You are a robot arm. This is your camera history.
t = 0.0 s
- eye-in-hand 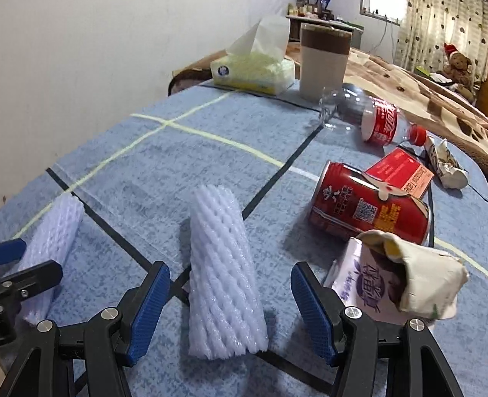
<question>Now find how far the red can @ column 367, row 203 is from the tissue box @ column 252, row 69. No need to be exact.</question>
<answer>Somewhere around 321 mm.</answer>
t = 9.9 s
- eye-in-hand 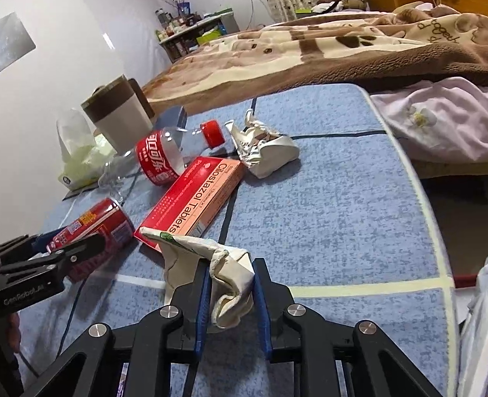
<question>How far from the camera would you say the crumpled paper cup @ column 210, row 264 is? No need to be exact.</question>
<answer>The depth is 103 mm.</answer>
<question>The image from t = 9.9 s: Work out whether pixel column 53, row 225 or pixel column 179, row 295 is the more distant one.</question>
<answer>Pixel column 53, row 225 is more distant.</answer>
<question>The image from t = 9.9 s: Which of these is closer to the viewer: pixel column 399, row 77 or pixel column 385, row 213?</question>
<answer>Pixel column 385, row 213 is closer.</answer>
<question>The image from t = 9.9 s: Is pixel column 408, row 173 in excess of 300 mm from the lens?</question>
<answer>no</answer>
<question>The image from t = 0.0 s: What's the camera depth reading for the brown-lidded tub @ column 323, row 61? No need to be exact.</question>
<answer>Somewhere near 311 mm.</answer>
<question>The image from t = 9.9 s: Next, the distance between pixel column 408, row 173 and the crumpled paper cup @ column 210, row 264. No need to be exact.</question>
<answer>Roughly 170 mm in a straight line.</answer>
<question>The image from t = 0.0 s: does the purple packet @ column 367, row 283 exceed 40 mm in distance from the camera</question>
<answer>yes</answer>
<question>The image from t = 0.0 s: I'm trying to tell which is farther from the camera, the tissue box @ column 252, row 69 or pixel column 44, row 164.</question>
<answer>Farther: pixel column 44, row 164</answer>
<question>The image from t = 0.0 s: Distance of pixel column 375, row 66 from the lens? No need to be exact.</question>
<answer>919 mm from the camera.</answer>
